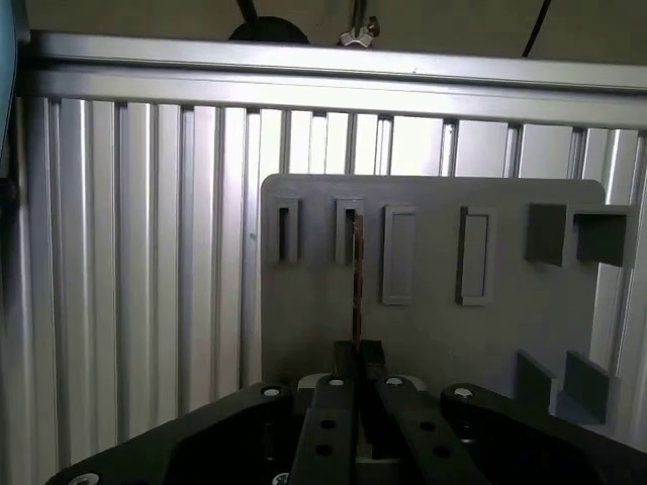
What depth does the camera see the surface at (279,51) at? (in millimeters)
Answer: approx. 232 millimeters
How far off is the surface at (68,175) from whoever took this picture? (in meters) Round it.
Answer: approx. 0.24 meters
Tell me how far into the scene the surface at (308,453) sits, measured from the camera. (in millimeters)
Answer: approx. 82 millimeters
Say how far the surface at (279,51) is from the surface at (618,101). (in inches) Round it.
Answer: approx. 8 inches
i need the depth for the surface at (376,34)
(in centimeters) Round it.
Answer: approx. 68 centimeters
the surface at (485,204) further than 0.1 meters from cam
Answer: yes
